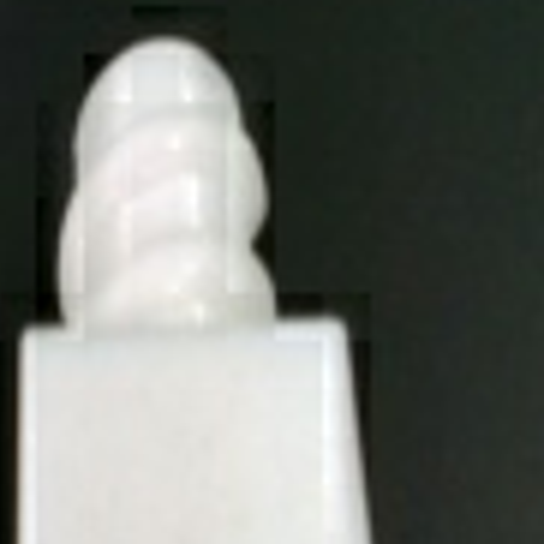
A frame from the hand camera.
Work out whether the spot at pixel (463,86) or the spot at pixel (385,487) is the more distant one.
The spot at pixel (463,86), by depth.
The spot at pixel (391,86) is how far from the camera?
Maybe 0.140 m.
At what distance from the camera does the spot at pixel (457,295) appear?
Around 0.130 m.
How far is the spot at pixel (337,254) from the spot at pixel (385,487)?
Looks like 0.020 m.
